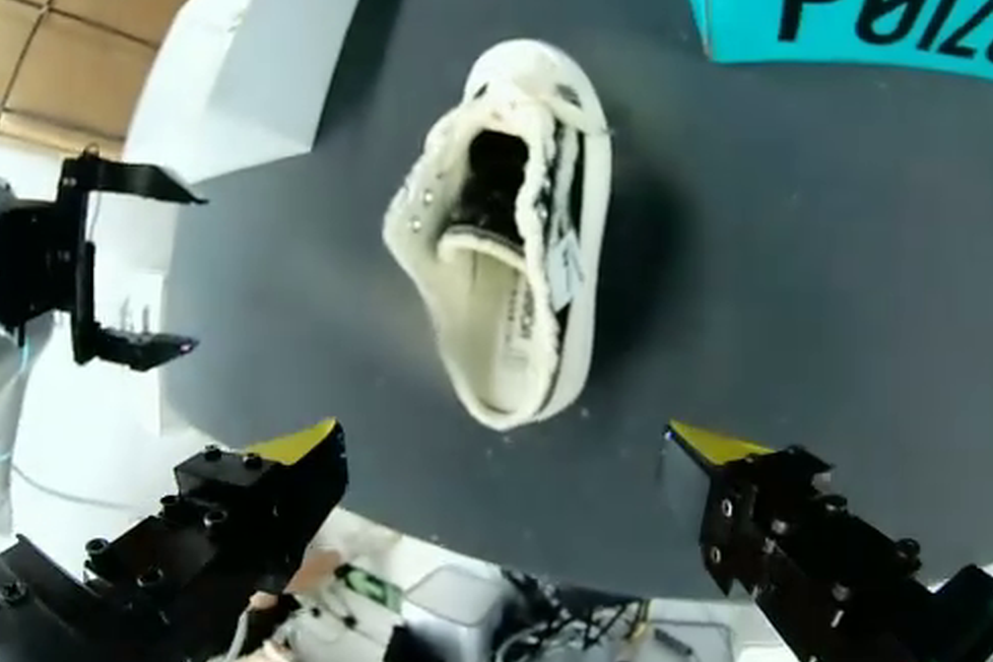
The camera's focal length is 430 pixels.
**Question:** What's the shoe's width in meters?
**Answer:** 0.13

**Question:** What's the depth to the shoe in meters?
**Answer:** 0.24

